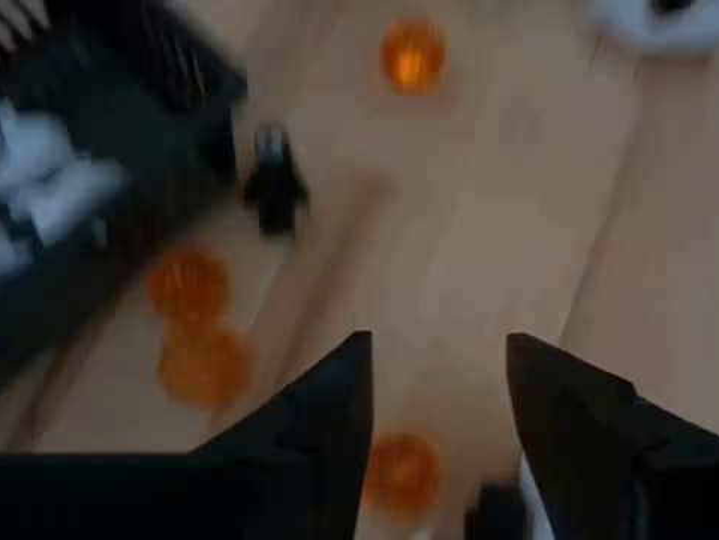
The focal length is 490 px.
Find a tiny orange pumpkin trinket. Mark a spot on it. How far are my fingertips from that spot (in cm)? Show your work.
Where the fingertips would meet: at (451, 360), depth: about 11.0 cm
Tiny orange pumpkin trinket: at (414, 42), depth: about 17.5 cm
Ahead = object depth - fingertip depth = 17.5 - 11.0 = 6.5 cm
Right of the fingertips: about -0.7 cm
Down from the fingertips: about -10.3 cm
Straight-line distance = sqrt(ahead^2 + right^2 + down^2) = sqrt(6.5^2 + (-0.7)^2 + (-10.3)^2) = 12.2 cm
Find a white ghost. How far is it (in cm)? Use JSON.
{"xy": [704, 29], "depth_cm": 17.7}
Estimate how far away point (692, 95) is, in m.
0.181
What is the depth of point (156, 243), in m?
0.150
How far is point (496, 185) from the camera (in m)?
0.169
